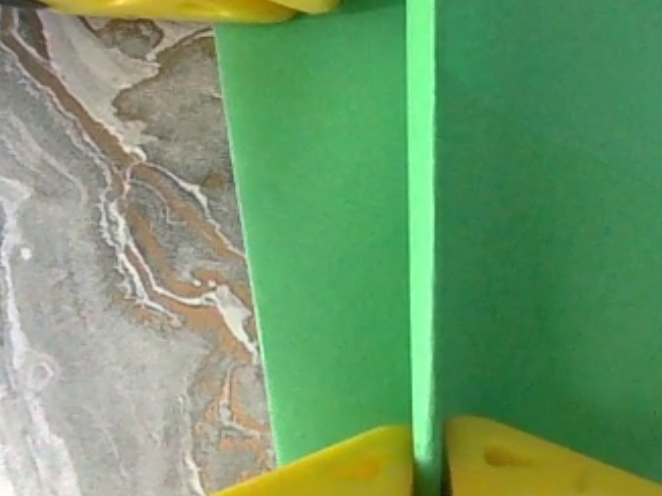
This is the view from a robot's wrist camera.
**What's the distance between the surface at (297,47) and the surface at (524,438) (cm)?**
roughly 6.2 centimetres

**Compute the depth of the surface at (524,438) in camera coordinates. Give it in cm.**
roughly 8.5 centimetres

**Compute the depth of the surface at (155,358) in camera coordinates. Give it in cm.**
roughly 11.1 centimetres

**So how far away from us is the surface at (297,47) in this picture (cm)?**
roughly 11.4 centimetres

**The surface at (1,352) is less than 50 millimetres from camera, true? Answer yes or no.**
no

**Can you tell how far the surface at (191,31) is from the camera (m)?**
roughly 0.120 metres

